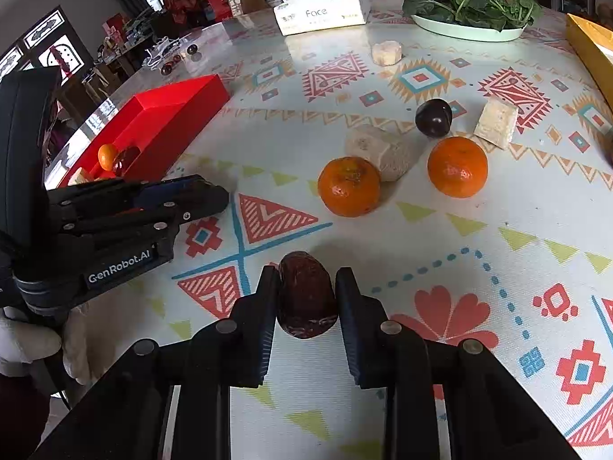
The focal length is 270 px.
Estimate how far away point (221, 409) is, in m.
0.052
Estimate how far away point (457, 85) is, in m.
0.200
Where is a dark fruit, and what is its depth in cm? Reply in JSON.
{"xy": [307, 299], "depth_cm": 10.7}
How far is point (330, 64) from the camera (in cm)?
28.2
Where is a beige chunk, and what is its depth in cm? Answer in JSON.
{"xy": [386, 151], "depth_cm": 14.0}
